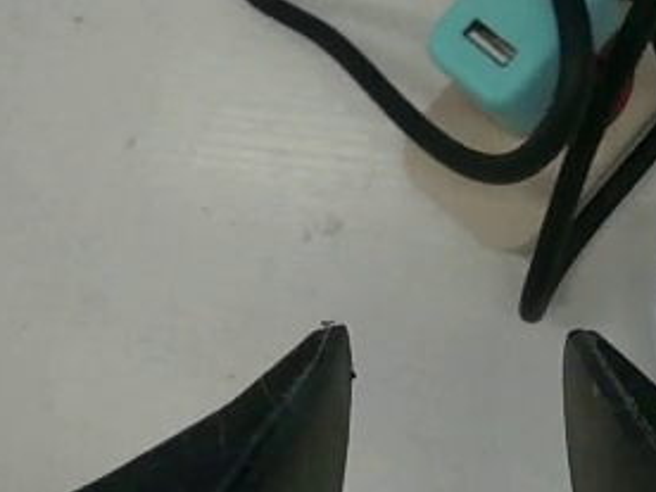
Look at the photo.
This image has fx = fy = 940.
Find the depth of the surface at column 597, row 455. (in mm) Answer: 108mm
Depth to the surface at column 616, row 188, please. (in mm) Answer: 256mm
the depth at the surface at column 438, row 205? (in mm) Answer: 254mm
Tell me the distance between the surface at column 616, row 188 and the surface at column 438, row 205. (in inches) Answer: 2.0in
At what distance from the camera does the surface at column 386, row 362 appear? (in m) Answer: 0.284m
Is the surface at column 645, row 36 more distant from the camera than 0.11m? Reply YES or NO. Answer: YES
